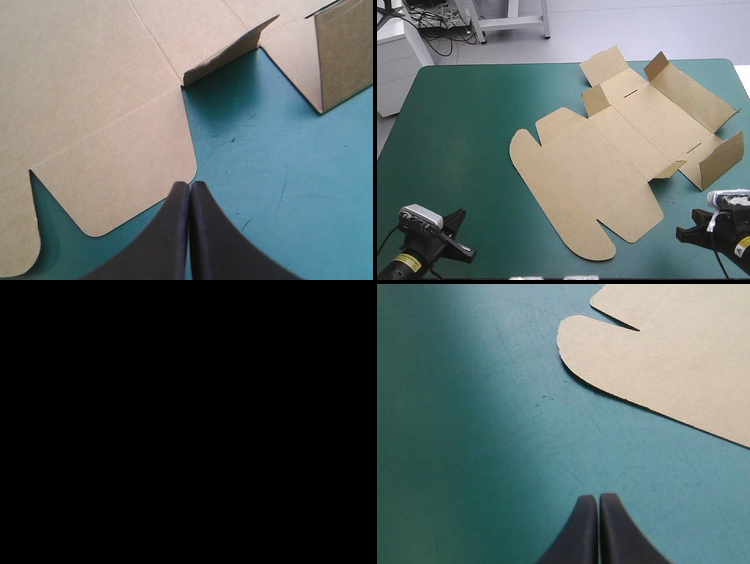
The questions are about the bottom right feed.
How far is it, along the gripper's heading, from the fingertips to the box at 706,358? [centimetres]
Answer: 24.7 cm
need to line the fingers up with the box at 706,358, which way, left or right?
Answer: right
